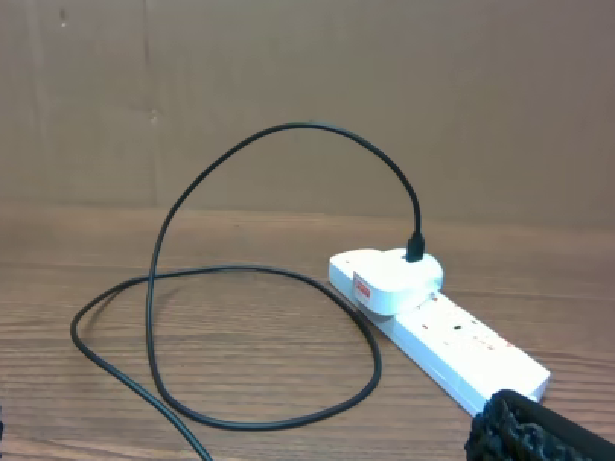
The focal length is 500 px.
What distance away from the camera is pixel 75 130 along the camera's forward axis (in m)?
0.580

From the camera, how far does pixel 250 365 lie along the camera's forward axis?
36.9cm

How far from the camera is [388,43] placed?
1.800ft

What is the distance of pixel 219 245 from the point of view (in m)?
0.540

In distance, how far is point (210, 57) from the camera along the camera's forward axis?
549mm

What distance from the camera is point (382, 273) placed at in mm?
397

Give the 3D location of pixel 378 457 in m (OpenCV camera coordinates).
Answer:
(0.042, 0.137, 0.305)

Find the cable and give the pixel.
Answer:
(299,125)

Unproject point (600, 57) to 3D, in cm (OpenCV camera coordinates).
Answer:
(30.6, -18.3, 55.9)

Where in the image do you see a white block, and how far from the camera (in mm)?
[387,279], 391 mm

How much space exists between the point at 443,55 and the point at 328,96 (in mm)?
130

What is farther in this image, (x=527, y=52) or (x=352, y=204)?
(x=352, y=204)

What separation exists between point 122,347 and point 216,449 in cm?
12.5

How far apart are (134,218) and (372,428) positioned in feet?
1.290

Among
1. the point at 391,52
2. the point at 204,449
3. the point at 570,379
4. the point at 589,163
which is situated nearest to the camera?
the point at 204,449

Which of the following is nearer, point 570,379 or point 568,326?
point 570,379

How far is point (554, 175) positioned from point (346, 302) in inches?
12.88

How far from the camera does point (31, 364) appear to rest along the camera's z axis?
13.68 inches

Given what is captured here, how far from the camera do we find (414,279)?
0.392 meters
